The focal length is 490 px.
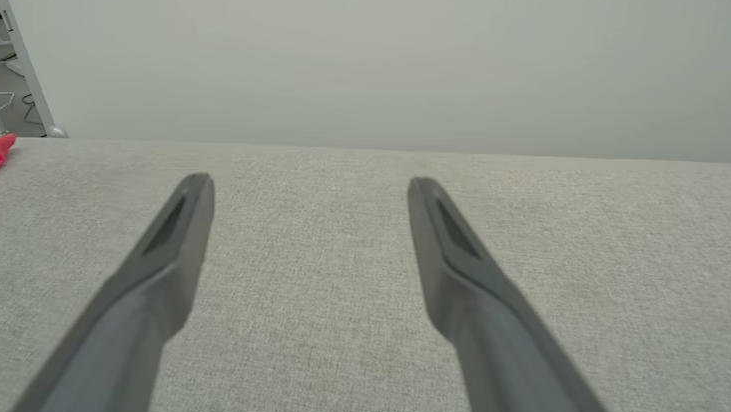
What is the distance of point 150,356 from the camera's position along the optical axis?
0.076m

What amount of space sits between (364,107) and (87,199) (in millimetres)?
386

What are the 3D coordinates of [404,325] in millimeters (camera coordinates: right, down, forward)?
(21, 65, 289)

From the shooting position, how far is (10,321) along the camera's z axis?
0.940 ft

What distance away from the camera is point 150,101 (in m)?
0.736

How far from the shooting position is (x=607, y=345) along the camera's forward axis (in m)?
0.282

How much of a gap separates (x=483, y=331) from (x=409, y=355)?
0.204 metres

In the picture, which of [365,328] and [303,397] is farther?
[365,328]

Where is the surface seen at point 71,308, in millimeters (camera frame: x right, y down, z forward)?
(-184, 65, 295)

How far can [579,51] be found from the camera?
0.582 m

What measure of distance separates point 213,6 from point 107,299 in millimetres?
639

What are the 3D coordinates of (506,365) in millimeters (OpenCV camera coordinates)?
(19, 21, 74)

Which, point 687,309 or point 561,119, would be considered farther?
point 561,119

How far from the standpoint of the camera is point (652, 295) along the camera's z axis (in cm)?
31.2

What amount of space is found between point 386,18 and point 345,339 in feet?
1.435

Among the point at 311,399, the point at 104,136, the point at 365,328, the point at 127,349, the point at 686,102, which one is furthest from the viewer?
the point at 104,136

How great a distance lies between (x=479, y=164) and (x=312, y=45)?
30.2 centimetres

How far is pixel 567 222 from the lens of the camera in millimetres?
370

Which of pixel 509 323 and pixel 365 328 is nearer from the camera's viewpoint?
pixel 509 323

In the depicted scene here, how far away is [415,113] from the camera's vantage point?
26.06 inches

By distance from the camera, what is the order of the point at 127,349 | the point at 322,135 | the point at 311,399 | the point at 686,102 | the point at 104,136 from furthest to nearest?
the point at 104,136
the point at 322,135
the point at 686,102
the point at 311,399
the point at 127,349

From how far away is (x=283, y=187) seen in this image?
409 mm
